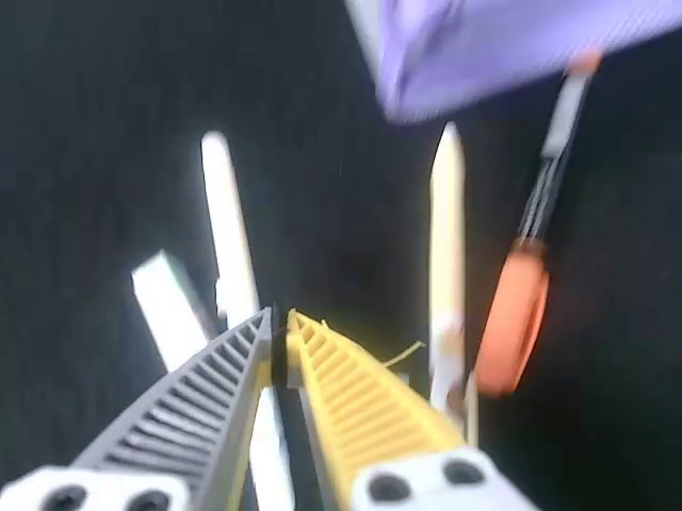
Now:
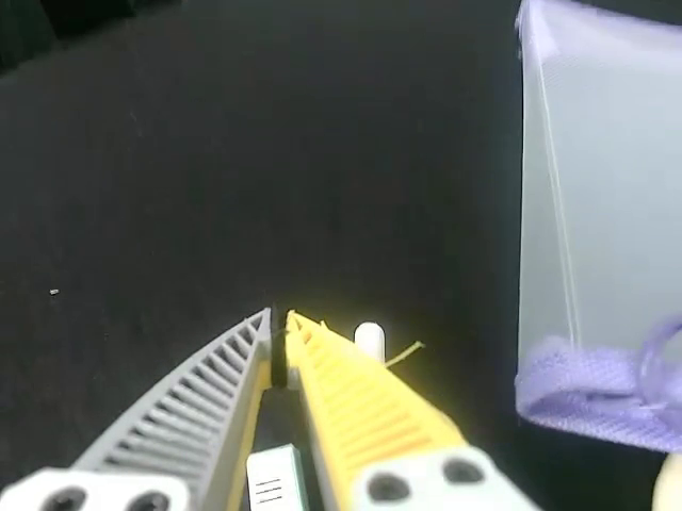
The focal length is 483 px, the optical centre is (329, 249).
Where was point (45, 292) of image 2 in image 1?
out of view
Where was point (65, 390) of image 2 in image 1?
[16, 354]
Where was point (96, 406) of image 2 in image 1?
[44, 353]
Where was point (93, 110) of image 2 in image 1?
out of view
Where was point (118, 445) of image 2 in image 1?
on the gripper
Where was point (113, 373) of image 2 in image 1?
[48, 325]
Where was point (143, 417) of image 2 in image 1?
on the gripper
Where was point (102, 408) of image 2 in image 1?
[49, 353]
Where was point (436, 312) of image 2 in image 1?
[280, 168]
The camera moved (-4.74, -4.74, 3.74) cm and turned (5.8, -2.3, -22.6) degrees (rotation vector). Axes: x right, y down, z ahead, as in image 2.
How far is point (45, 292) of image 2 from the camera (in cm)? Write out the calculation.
Match in image 1: out of view, so can't triangulate
Estimated depth ≈ 24.6 cm
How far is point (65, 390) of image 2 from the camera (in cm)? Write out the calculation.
Match in image 1: (16, 354)
Lens distortion: small
With the camera's turn undone = (16, 354) rotated by (-5.8, 2.3, 22.6) degrees = (13, 277)
Shift in y = 277 − 390 = -113 px
Pixels from centre = 277 − 249 = 28 px
Depth = (focal length × move down − pixels from centre × move ahead) / shift = (483 × (-4.74) − 28 × 3.74) / (-113) = (-2289.42 − 104.72) / (-113) = -2394.14 / (-113) = 21.2 cm
